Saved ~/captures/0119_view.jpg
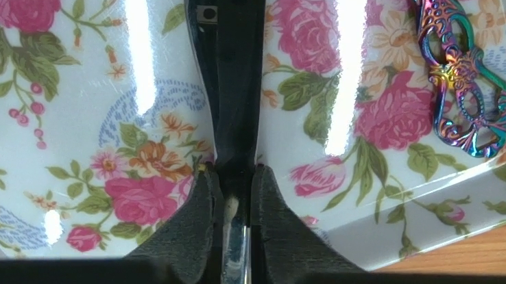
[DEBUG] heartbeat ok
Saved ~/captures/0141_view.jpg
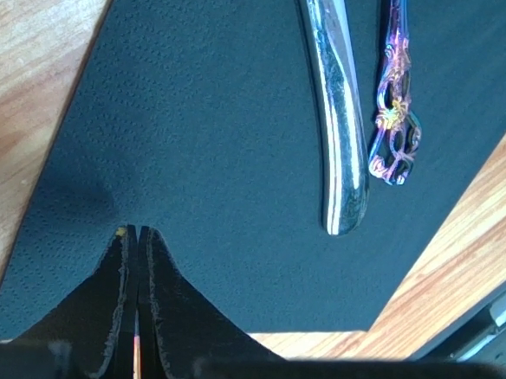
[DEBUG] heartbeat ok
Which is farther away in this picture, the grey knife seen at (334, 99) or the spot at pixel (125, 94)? The grey knife seen at (334, 99).
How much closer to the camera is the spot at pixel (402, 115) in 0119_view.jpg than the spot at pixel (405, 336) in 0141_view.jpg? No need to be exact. 19 cm.
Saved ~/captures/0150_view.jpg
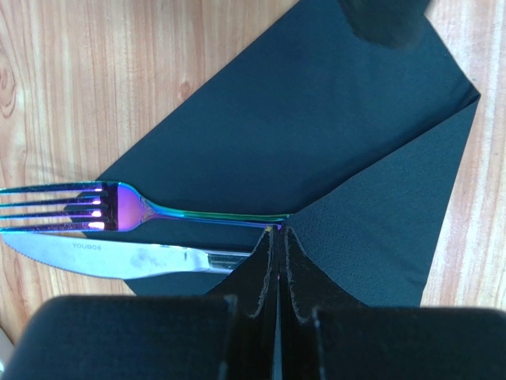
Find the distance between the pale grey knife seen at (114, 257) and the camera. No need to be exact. 19 cm.
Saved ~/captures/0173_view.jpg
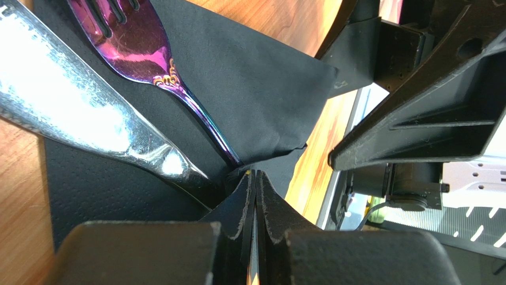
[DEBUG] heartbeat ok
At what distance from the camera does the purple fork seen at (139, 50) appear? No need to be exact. 8 cm.
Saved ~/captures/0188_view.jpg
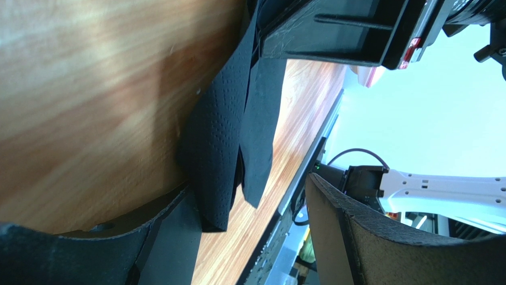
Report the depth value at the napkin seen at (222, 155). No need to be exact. 12 cm.
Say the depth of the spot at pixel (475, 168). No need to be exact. 68 cm.
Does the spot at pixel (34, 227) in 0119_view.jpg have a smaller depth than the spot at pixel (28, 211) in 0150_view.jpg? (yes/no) Yes.
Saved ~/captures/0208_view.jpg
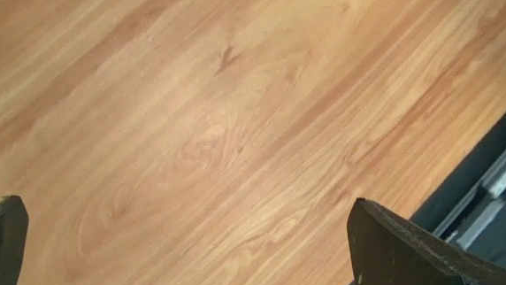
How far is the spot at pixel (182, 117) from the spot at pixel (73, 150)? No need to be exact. 8 cm.
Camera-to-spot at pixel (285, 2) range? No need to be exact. 45 cm.
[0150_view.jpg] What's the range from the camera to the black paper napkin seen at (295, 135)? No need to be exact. 16 cm.
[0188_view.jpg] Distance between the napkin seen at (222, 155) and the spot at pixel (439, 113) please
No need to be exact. 72 cm.
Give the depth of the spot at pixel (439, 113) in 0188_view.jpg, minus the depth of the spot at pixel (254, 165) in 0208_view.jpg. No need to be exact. 21 cm.
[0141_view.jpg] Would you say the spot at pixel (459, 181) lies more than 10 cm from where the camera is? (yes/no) Yes.
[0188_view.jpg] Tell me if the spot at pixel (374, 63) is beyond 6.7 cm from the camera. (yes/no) Yes.
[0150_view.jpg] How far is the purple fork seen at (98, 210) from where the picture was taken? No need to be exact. 18 cm.
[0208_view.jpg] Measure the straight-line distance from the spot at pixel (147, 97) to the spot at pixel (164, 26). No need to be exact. 5 cm.
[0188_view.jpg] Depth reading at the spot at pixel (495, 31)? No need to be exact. 20 cm.
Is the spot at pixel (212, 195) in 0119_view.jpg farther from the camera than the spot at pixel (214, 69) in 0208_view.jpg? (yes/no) No.
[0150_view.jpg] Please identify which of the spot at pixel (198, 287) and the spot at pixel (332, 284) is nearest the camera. The spot at pixel (332, 284).
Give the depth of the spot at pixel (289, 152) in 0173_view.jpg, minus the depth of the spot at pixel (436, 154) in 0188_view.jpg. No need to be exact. -50 cm.
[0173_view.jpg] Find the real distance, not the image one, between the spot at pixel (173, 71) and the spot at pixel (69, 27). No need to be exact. 3 cm.
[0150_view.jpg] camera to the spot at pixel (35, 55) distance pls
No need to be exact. 18 cm.
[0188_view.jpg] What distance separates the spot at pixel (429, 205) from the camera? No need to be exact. 40 cm.
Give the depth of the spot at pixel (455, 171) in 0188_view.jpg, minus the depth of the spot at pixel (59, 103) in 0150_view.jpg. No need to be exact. 53 cm.
